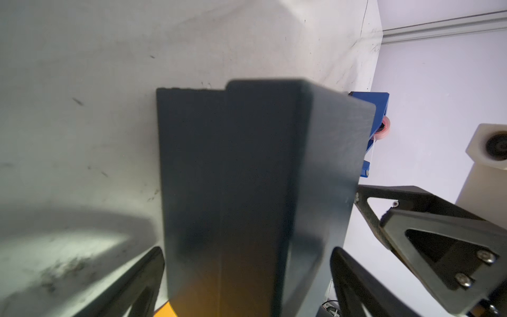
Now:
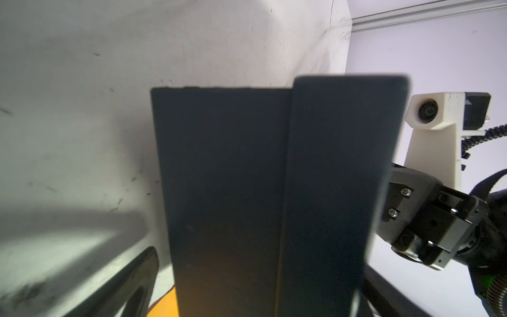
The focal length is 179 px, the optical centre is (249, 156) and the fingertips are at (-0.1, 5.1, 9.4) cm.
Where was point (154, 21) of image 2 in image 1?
[201, 28]
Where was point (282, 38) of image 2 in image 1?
[313, 48]
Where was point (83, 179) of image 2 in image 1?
[129, 168]
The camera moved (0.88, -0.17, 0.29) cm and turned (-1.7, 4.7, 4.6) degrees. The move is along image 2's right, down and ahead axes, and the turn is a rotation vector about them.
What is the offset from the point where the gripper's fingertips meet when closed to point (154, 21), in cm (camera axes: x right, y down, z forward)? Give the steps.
Same point in image 1: (201, 28)
Lens distortion: small
Without the rotation = (201, 28) rotated by (1.7, -4.7, -4.6) degrees = (173, 21)
Shift in x = 173 − 154 = 19 px
Pixels from centre = 173 − 249 = -76 px
Depth = (focal length × move right − pixels from centre × move ahead) ÷ shift = (179 × 0.88 − (-76) × 0.29) ÷ 19 = (157.52 − (-22.04)) ÷ 19 = 179.56 ÷ 19 = 9.5 cm
Right of the camera ≈ -5.1 cm
Down from the camera ≈ -6.7 cm
Offset = (right, down, depth) − fingertips = (-5.1, -6.7, 9.5) − (-0.1, 5.1, 9.4) = (-5.0, -11.8, 0.1) cm
Would closing now pinch that exact spot? no
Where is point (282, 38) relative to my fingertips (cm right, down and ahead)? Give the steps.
Same point in image 1: (313, 48)
Lens distortion: small
Without the rotation = (313, 48) rotated by (1.7, -4.7, -4.6) degrees = (289, 39)
Shift in x = 289 − 282 = 7 px, too small to triangulate
Estimated depth ≈ 20.2 cm
Right of the camera ≈ 3.8 cm
Down from the camera ≈ -12.4 cm
Offset = (right, down, depth) − fingertips = (3.8, -12.4, 20.2) − (-0.1, 5.1, 9.4) = (3.9, -17.5, 10.8) cm
Would closing now pinch that exact spot? no
